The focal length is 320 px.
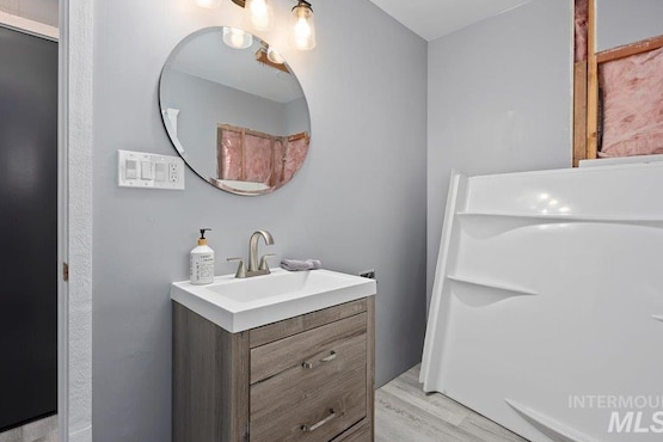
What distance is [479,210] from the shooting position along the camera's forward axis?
6.59 ft

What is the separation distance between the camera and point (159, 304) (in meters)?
1.23

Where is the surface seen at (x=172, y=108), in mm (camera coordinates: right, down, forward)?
(-621, -444, 1241)

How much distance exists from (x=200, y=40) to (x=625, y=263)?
2125 millimetres

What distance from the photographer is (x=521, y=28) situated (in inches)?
82.9

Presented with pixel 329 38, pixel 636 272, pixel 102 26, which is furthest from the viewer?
pixel 329 38

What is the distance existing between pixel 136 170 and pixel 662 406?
2282 millimetres

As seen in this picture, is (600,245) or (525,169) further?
(525,169)

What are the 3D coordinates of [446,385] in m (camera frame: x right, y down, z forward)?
(0.72, 1.02, 2.02)

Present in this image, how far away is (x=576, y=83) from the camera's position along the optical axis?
6.31 feet

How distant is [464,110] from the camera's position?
93.6 inches

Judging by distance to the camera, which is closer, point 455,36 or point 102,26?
point 102,26

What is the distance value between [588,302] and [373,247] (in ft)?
3.77

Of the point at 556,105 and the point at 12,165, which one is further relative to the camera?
the point at 556,105

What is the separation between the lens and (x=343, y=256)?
194 cm

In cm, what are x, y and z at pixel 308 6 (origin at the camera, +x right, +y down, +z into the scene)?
(-11, -105, 153)

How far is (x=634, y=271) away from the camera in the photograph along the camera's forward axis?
56.5 inches

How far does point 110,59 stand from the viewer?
3.62ft

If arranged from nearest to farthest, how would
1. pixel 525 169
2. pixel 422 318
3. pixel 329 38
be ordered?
pixel 329 38, pixel 525 169, pixel 422 318

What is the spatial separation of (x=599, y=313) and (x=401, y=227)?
1194 mm

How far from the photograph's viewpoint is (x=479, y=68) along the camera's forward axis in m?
2.29

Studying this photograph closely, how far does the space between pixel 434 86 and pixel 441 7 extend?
22.0 inches

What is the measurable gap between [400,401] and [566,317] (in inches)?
42.1
